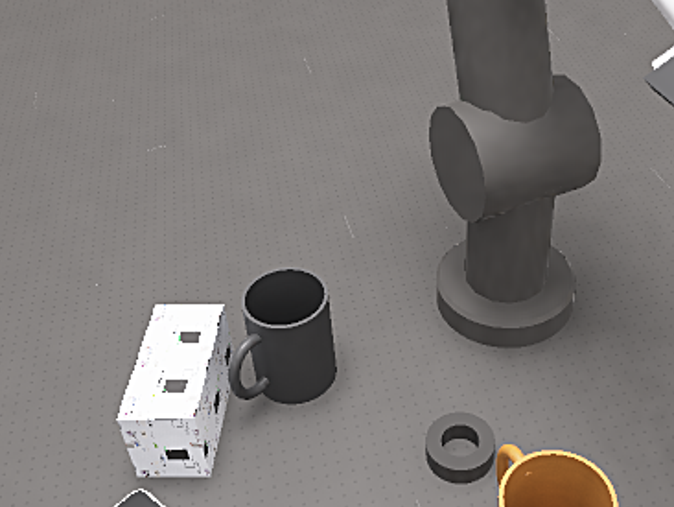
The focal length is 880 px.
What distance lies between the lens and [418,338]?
2.822 feet

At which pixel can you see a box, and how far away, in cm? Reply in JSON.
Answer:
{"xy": [177, 391], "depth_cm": 73.5}

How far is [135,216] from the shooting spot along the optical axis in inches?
40.90

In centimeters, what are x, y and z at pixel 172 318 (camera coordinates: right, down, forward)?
(-14.3, 5.6, 79.9)

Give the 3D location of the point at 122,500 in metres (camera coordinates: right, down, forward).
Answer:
(-0.171, 0.198, 0.748)

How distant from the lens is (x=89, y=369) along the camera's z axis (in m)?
0.87

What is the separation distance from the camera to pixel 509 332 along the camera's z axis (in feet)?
2.70

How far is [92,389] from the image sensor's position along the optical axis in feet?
2.79

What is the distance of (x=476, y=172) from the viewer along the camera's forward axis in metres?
0.72

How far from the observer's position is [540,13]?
69.1cm

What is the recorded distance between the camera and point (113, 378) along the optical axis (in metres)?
0.86
